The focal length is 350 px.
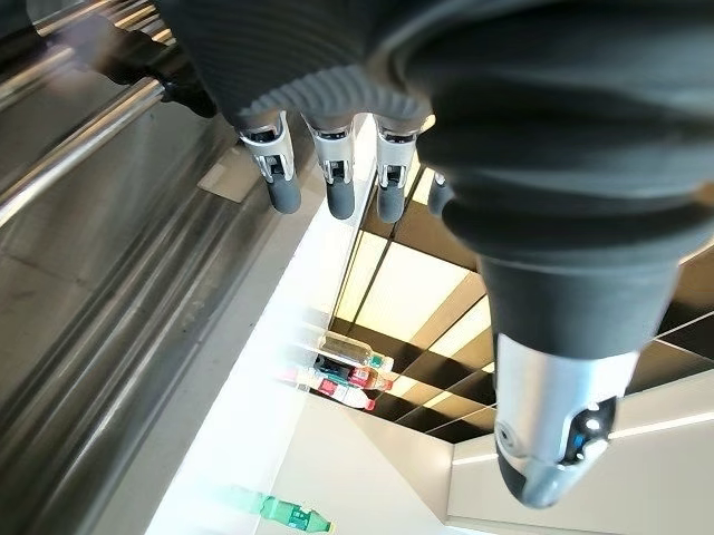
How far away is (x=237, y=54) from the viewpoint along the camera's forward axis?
0.075 meters

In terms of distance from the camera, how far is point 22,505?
0.099 meters

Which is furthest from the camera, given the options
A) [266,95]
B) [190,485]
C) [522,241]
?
[190,485]

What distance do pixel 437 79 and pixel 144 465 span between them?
124mm

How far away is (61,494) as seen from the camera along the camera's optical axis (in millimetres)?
102

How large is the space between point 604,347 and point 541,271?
0.84 inches

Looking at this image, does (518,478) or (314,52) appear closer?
(314,52)

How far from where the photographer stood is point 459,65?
0.055 metres

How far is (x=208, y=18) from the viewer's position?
7.0 cm

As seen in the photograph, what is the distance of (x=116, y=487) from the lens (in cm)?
10.5

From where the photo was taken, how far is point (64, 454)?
106mm

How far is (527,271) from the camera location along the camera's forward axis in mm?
64

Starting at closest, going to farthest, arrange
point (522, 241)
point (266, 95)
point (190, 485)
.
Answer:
point (522, 241) < point (266, 95) < point (190, 485)

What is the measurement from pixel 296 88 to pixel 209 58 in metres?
0.020

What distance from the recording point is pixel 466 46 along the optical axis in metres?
0.053

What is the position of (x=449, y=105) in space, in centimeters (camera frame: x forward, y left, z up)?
(6.0, -1.5, 3.2)

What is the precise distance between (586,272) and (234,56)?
82 millimetres

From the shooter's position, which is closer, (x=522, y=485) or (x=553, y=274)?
(x=553, y=274)

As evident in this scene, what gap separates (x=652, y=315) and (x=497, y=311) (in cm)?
2.7

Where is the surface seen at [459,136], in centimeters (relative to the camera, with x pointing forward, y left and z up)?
(6.0, -1.6, 2.6)

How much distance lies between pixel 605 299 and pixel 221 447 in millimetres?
151

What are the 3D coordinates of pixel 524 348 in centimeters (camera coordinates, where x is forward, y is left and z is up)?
(7.5, -3.4, -1.3)

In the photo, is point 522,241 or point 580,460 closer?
point 522,241
